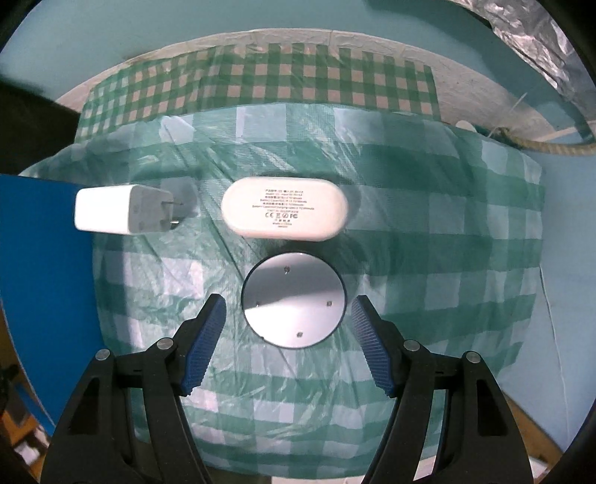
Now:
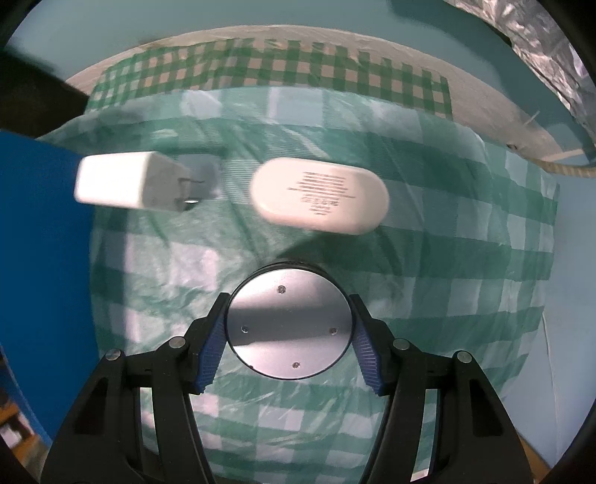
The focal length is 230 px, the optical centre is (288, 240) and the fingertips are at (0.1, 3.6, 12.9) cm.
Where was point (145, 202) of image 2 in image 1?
[133, 229]
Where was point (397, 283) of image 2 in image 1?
[369, 282]
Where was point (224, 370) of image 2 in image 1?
[218, 368]
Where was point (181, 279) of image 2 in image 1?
[174, 289]
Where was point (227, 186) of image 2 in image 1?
[206, 204]
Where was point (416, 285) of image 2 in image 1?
[388, 282]
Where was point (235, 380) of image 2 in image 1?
[229, 377]
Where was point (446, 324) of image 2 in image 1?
[425, 318]
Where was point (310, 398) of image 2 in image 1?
[298, 392]
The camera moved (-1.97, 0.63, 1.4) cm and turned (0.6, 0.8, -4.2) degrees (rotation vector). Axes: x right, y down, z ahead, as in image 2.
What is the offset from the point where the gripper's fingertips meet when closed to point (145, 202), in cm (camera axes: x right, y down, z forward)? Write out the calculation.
Same point in image 1: (133, 229)
Lens distortion: noticeable, but triangulation still works here
Without the rotation = (133, 229) rotated by (-0.6, -0.8, 4.2) degrees = (130, 220)
Shift in y = 220 - 202 = 18 px
Pixels from centre = 220 - 240 = -20 px
Depth = (focal length × move down - pixels from centre × move ahead) / shift = (230 × 0.63 - (-20) × 1.4) / 18 = (144.9 - (-28)) / 18 = 172.9 / 18 = 9.6 cm
Right of the camera ≈ -7.0 cm
Down from the camera ≈ -1.9 cm
Offset = (right, down, depth) - fingertips = (-7.0, -1.9, 9.6) - (0.1, 3.6, 12.9) = (-7.1, -5.5, -3.3) cm
Between the fingers? no
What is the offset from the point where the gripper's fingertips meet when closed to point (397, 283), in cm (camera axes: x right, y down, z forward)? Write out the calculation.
Same point in image 1: (369, 282)
Lens distortion: too large to triangulate
Estimated depth ≈ 13.6 cm
Right of the camera ≈ 7.1 cm
Down from the camera ≈ 2.8 cm
Offset = (right, down, depth) - fingertips = (7.1, 2.8, 13.6) - (0.1, 3.6, 12.9) = (7.0, -0.8, 0.7) cm
Between the fingers? no
